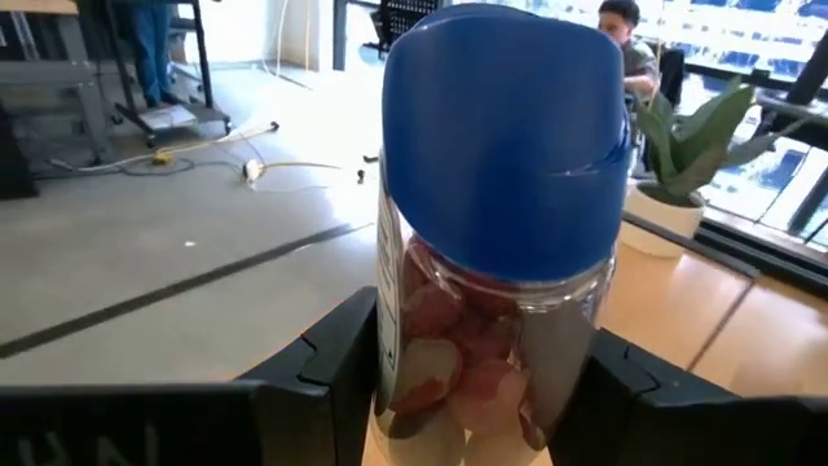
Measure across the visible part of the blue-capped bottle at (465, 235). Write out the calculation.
Physical span ~ 3.9 cm
Edges: (379, 233), (613, 241)
Apparent span = sqrt((613 - 379)**2 + (241 - 233)**2) = 234 px
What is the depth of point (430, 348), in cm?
7.3
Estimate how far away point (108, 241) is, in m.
1.821
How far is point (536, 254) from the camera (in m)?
0.066
